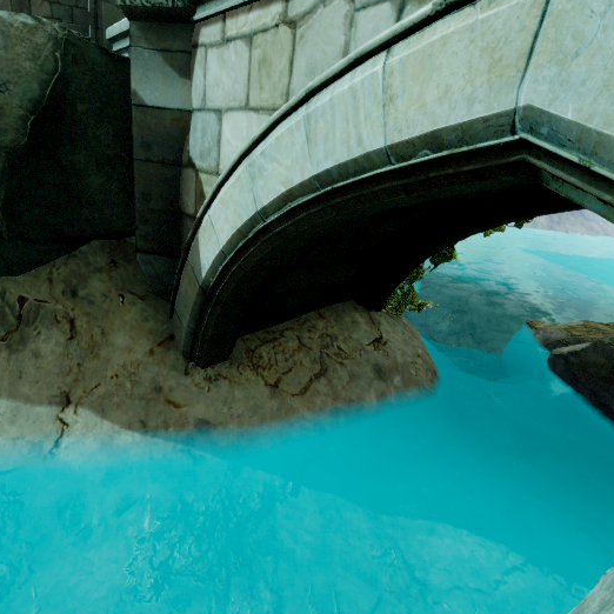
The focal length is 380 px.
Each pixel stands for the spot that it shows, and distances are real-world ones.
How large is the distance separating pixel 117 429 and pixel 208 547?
1.83 m

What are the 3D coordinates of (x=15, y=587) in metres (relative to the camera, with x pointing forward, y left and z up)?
(3.72, 2.86, -2.75)

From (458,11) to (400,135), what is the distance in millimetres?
616

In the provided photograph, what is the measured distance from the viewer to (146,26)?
4276 millimetres

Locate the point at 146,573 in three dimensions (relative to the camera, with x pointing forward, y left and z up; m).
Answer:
(4.03, 1.70, -2.83)

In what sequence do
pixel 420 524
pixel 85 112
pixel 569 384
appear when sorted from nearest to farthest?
pixel 85 112 < pixel 420 524 < pixel 569 384

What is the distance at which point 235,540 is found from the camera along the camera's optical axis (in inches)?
173

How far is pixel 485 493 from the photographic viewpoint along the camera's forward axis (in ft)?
17.7

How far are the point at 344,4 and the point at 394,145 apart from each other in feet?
3.68

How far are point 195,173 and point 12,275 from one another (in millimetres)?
2858

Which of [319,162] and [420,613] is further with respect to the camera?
[420,613]

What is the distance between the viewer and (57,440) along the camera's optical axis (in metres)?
4.61

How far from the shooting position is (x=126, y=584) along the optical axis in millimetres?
3917

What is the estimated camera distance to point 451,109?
1.92 metres

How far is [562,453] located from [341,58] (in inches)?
276

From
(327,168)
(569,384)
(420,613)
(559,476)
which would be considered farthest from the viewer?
(569,384)

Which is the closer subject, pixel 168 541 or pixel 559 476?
pixel 168 541

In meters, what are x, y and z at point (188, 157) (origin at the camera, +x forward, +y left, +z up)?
(4.67, 1.48, 1.88)

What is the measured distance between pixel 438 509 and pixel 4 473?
5397 millimetres

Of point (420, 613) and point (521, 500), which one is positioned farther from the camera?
point (521, 500)

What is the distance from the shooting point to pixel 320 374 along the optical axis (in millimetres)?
6133

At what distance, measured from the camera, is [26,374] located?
4789 millimetres

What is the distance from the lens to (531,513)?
204 inches
